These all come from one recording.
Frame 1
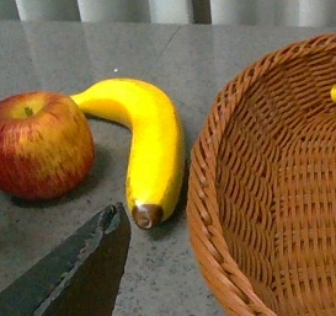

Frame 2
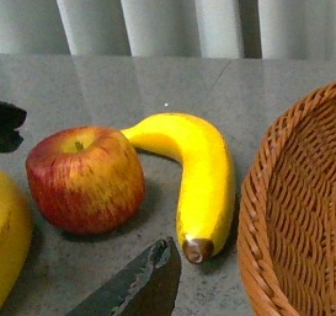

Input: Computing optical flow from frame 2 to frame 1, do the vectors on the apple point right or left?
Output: Left.
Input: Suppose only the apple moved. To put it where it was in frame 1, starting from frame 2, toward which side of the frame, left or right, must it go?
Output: Left.
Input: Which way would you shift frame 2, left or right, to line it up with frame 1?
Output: Left.
